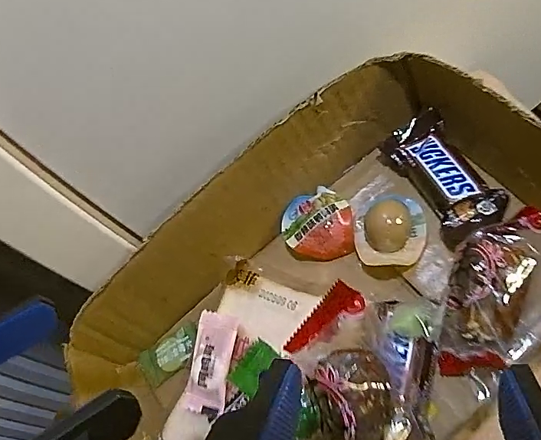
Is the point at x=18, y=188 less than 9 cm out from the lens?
No.
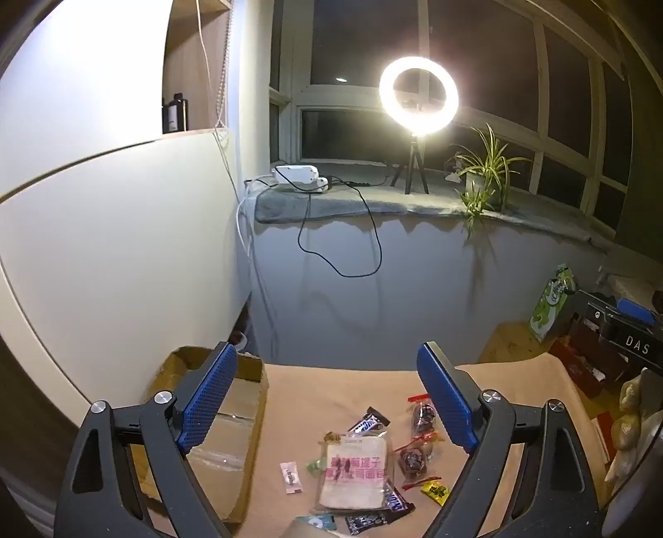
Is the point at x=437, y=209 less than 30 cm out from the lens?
No.
